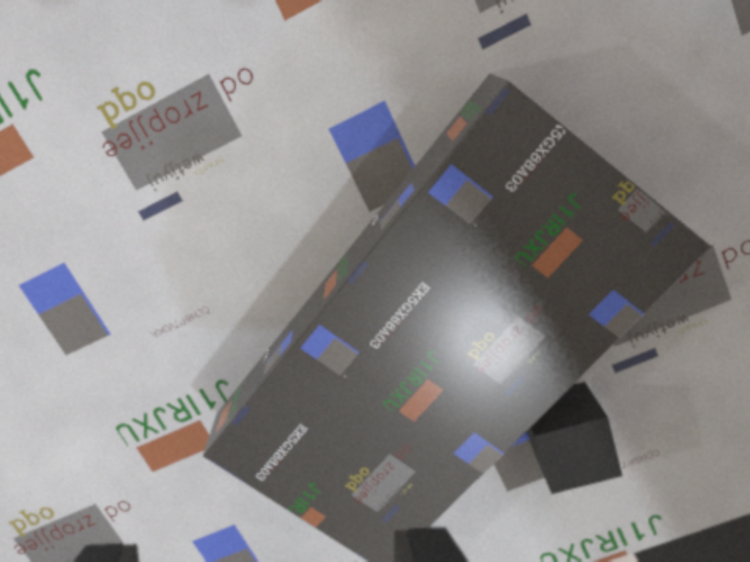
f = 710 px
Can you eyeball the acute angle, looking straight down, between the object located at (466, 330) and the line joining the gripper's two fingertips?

51°

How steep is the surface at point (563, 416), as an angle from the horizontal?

90°

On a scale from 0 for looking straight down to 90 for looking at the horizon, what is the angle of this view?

20°

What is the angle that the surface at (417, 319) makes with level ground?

0°

